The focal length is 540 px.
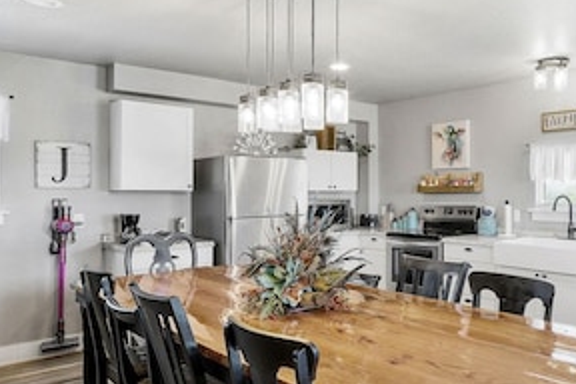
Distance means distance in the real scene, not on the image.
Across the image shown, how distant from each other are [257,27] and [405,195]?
319 cm

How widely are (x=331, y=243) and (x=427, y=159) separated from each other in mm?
3649

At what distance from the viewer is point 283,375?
163cm

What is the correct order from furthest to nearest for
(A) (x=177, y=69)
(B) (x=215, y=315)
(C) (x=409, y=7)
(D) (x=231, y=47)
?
(A) (x=177, y=69), (D) (x=231, y=47), (C) (x=409, y=7), (B) (x=215, y=315)

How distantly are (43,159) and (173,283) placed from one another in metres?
2.13

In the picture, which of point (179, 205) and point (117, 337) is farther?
point (179, 205)

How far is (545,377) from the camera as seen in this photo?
1445 mm

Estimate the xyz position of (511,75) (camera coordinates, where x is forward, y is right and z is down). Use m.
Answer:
(4.63, 2.07, -1.09)

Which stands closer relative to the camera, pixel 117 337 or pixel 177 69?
pixel 117 337

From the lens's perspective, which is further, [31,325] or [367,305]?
[31,325]

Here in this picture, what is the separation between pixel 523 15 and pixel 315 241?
1.89m

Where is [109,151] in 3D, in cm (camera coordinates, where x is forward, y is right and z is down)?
(507, -145, -37)

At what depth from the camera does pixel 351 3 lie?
9.83ft

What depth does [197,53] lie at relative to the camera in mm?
4407

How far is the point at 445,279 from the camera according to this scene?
8.80 ft

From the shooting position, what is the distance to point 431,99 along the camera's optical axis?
18.9ft

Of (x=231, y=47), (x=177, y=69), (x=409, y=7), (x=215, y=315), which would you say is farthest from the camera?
(x=177, y=69)

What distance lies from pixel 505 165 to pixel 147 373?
3.68 meters

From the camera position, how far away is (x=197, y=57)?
4.54 metres

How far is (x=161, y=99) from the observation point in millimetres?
5314

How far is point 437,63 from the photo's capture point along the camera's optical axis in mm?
4272

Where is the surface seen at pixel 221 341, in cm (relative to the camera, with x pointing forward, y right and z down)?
(208, -22, 54)

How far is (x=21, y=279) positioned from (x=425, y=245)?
3418 millimetres
